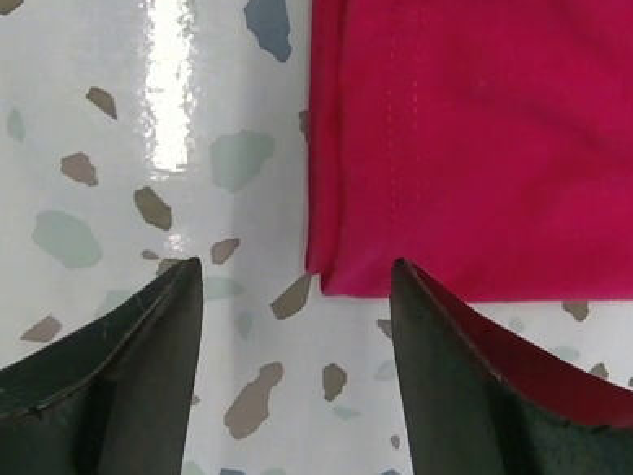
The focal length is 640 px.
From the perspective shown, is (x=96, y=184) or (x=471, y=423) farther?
(x=96, y=184)

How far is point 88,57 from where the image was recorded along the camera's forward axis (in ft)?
0.54

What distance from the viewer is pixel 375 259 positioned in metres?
0.18

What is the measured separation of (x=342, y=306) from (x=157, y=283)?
0.244 ft

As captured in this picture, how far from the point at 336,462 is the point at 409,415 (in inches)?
3.67

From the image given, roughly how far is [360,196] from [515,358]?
8.7cm

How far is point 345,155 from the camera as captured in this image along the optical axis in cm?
16.8

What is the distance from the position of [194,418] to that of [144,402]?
0.11m

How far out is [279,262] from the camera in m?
0.18

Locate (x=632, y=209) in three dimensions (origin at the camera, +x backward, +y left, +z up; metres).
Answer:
(-0.174, -0.085, 0.008)

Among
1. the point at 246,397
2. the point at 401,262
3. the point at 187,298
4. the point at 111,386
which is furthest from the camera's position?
the point at 246,397

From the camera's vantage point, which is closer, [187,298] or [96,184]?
[187,298]

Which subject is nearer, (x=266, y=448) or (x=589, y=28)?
(x=589, y=28)

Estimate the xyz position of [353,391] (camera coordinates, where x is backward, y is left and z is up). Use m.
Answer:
(-0.200, -0.011, -0.047)

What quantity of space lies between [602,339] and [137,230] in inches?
5.52

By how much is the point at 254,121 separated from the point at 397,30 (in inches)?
1.73

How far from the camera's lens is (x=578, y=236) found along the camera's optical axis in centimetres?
17.7

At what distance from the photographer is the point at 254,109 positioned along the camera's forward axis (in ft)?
0.55

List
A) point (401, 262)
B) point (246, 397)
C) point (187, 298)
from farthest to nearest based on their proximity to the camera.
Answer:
point (246, 397) > point (401, 262) > point (187, 298)

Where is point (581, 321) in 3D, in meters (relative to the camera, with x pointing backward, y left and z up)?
(-0.191, -0.078, -0.024)

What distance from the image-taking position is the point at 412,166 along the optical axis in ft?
0.56

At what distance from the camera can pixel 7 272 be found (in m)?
0.19

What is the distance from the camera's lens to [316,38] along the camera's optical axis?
0.521 ft
